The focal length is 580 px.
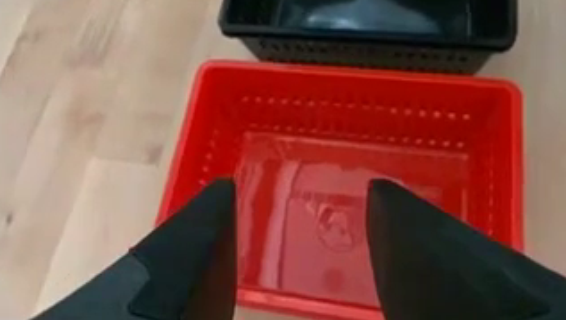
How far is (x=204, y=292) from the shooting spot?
0.07 metres

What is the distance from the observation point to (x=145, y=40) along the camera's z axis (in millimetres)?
391

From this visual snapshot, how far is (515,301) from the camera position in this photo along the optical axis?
6.5cm

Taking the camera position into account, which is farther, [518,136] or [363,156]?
[363,156]

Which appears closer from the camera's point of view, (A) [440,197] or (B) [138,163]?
(A) [440,197]

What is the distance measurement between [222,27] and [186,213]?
236 mm

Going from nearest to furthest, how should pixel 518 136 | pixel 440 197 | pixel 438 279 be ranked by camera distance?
1. pixel 438 279
2. pixel 518 136
3. pixel 440 197

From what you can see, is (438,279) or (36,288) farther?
(36,288)

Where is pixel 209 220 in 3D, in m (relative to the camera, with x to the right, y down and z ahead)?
(-0.011, 0.009, 0.087)

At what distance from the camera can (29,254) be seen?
33.7 cm

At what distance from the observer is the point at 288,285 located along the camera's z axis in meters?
0.30

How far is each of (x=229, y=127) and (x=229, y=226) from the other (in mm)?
220

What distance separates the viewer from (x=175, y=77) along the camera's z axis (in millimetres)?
374

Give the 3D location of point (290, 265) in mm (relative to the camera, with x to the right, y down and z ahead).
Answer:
(3, 54, 307)

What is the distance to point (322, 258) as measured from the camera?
30.6 cm

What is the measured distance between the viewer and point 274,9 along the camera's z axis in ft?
1.23

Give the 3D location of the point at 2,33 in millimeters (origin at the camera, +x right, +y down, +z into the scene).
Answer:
(-210, -95, 414)

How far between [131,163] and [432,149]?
177mm

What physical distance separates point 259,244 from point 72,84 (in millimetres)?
177

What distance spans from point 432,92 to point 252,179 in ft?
0.36

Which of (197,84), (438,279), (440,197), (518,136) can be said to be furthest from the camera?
(440,197)

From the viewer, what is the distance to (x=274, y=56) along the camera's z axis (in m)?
0.34
